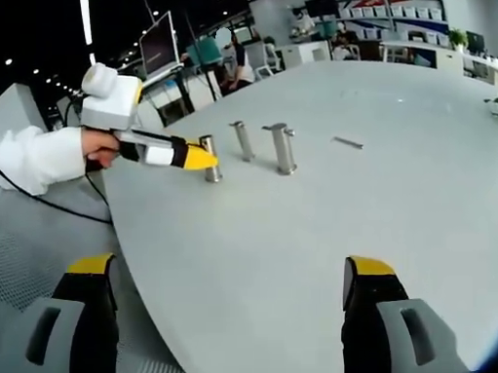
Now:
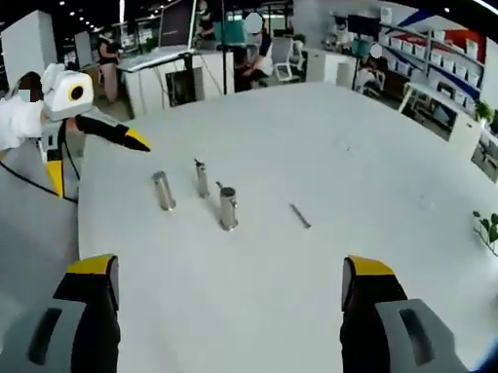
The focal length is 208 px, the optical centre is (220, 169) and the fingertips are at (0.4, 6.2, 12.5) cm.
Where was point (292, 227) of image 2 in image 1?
[346, 153]
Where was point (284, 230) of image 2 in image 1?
[341, 156]
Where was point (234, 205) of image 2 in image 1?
[290, 134]
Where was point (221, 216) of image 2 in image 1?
[278, 163]
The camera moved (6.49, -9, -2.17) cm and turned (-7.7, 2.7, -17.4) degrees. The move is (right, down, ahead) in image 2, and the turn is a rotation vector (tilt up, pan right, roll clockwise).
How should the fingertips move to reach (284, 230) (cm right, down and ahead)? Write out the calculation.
Same point in image 1: (341, 156)
Lens distortion: noticeable, but triangulation still works here
With the camera's turn undone = (341, 156) rotated by (7.7, -2.7, 17.4) degrees = (332, 164)
Disparity in y = 164 − 230 = -66 px
Pixels from centre = 164 − 169 = -5 px
Depth = (focal length × move down − pixels from centre × move ahead) / disparity = (208 × (-9) − (-5) × (-2.17)) / (-66) = (-1872 − 10.85) / (-66) = -1882.85 / (-66) = 28.5 cm
Right of the camera ≈ 9.3 cm
Down from the camera ≈ 9.0 cm
From the fingertips = (right, down, depth) − fingertips = (9.3, 9.0, 28.5) − (0.4, 6.2, 12.5) = (8.9, 2.8, 16.0) cm
Would the fingertips close on that exact spot? no
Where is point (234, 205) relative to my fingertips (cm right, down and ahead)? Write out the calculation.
Same point in image 1: (290, 134)
Lens distortion: small
With the camera's turn undone = (290, 134) rotated by (7.7, -2.7, 17.4) degrees = (292, 127)
Disparity in y = 127 − 205 = -78 px
Pixels from centre = 127 − 169 = -42 px
Depth = (focal length × move down − pixels from centre × move ahead) / disparity = (208 × (-9) − (-42) × (-2.17)) / (-78) = (-1872 − 91.14) / (-78) = -1963.14 / (-78) = 25.2 cm
Right of the camera = (x − centre x) × depth / focal length = (234 − 220) × 25.2 / 208 = 1.7 cm
Down from the camera = (y − centre y) × depth / focal length = (205 − 169) × 25.2 / 208 = 4.4 cm
From the fingertips = (right, down, depth) − fingertips = (1.7, 4.4, 25.2) − (0.4, 6.2, 12.5) = (1.3, -1.8, 12.7) cm
Would the fingertips close on that exact spot? no
